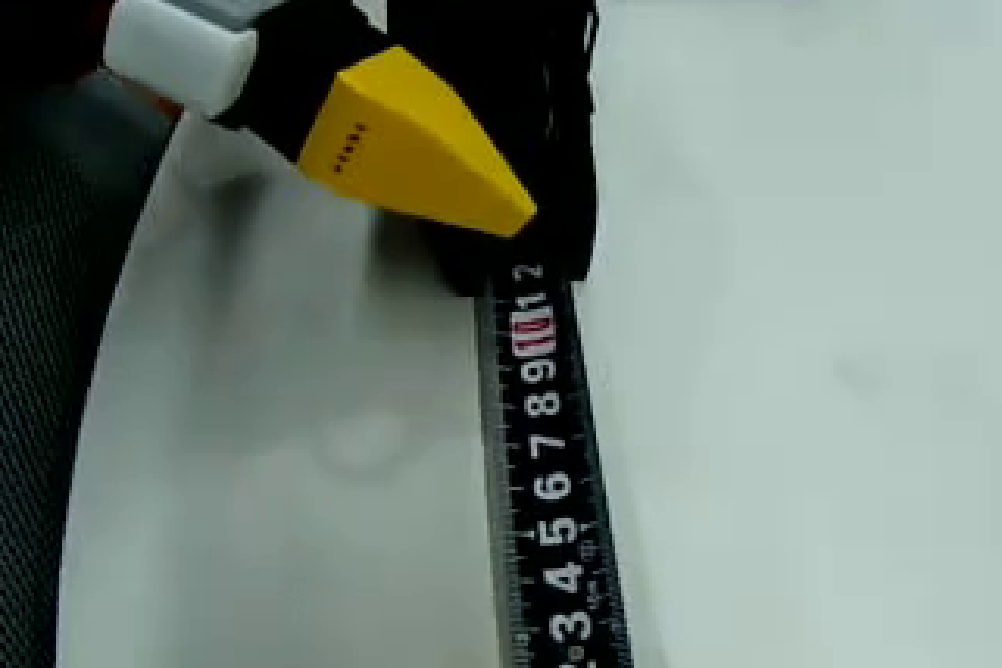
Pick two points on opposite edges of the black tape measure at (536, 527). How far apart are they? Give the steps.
True span ≈ 2.5 cm
Edge pixels: (494, 535), (608, 516)
Apparent span = √((608 - 494)² + (535 - 516)²) = 116 px
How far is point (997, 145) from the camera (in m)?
0.199
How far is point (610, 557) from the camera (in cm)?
13.3
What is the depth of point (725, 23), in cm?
23.3
